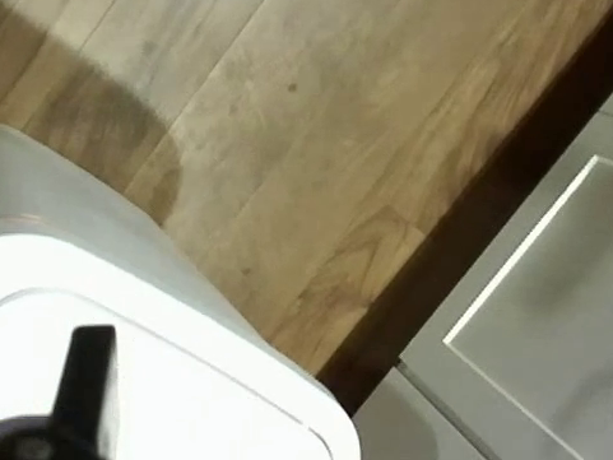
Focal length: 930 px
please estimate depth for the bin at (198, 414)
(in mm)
approximately 666 mm
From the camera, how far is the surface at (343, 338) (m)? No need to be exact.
approximately 1.31 m
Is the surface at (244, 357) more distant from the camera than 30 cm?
yes
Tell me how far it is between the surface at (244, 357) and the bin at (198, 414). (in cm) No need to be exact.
approximately 5 cm
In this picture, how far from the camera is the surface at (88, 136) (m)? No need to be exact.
approximately 1.11 m
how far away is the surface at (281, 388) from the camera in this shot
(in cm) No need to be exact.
approximately 68 cm
